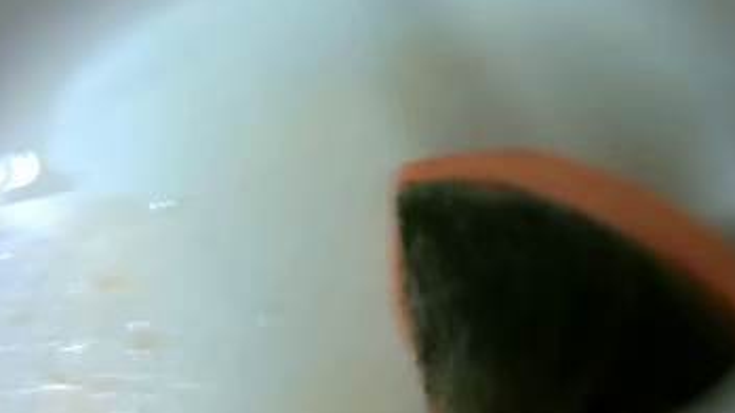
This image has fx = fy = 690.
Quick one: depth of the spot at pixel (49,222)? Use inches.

4.2 inches.

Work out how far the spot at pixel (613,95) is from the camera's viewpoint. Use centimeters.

10.9 centimeters.

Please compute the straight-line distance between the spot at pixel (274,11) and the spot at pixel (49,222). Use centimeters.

4.4 centimeters.

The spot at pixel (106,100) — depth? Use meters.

0.104 meters.

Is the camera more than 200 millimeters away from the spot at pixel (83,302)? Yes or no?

No.

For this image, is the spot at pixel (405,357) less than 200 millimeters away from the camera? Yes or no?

Yes.

